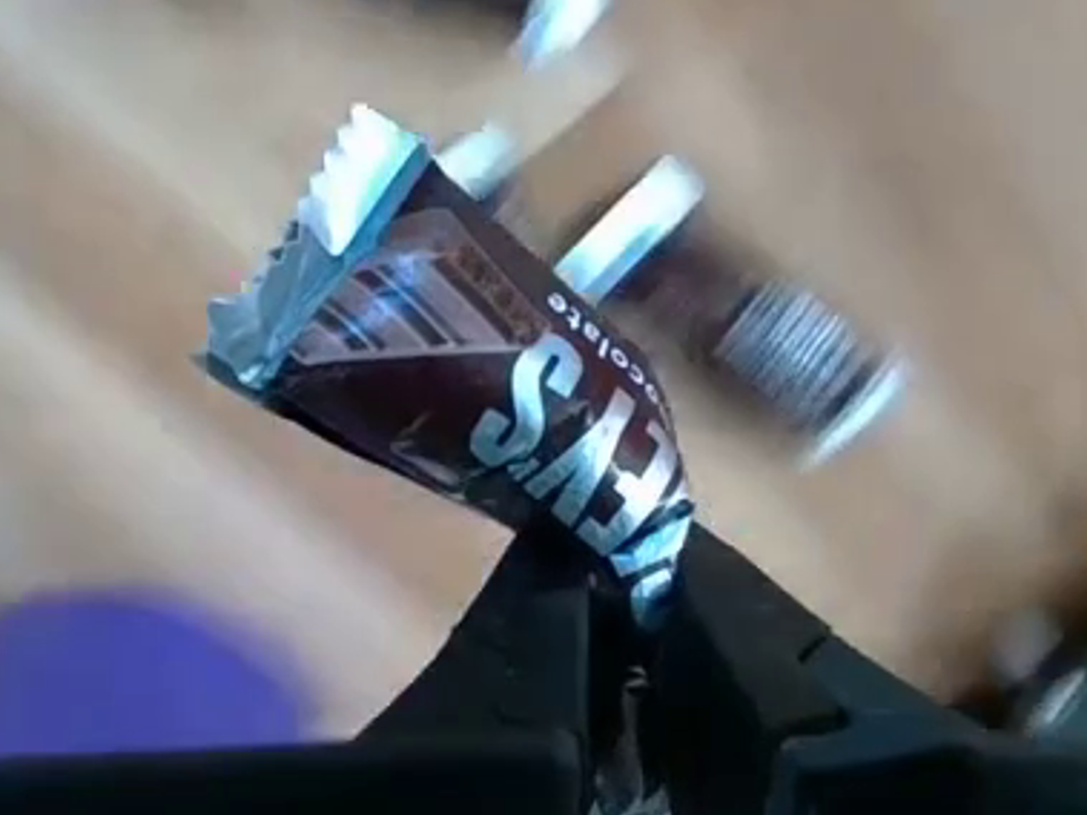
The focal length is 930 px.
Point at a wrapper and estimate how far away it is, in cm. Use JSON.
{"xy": [402, 337], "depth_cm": 7.9}
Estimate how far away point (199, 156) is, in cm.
19.0
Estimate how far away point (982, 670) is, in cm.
27.0
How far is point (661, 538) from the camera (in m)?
0.090
